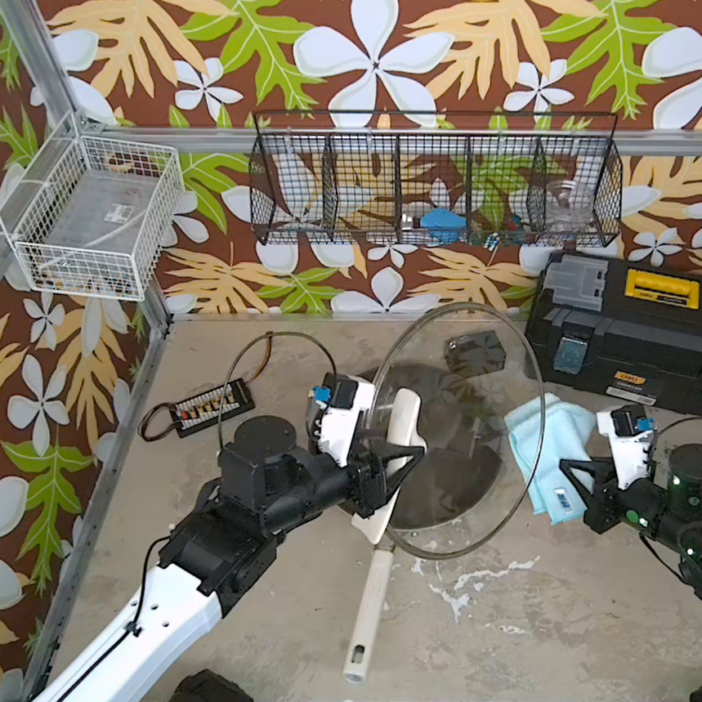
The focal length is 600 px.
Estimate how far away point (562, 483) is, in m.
0.985
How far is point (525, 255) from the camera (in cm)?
115.3
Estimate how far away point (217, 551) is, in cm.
53.3
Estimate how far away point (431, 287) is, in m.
1.221
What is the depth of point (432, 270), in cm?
118.4
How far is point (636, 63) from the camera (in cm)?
87.6
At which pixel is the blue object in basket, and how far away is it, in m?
(444, 225), 0.964 m
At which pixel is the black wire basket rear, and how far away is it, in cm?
(374, 176), 100.3 cm
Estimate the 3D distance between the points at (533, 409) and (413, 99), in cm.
50.8
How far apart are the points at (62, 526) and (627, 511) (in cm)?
82.4
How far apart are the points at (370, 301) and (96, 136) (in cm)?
55.5
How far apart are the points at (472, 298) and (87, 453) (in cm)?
77.1
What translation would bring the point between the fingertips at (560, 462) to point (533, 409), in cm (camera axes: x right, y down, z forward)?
-3.2, -6.9, 1.7
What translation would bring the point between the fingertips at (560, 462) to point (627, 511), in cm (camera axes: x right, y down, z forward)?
5.2, 4.1, -10.0
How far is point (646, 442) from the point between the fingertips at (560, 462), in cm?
13.5
